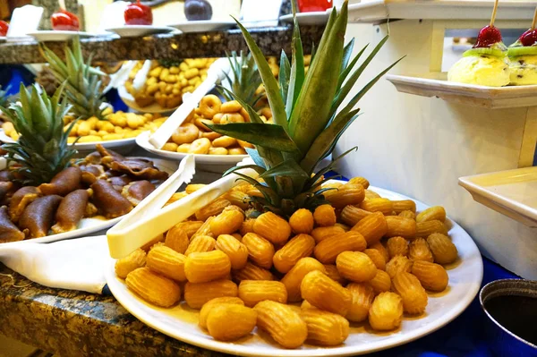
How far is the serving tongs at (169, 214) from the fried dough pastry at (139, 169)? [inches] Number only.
12.7

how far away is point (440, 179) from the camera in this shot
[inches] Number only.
30.1

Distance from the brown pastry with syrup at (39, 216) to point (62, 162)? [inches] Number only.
6.7

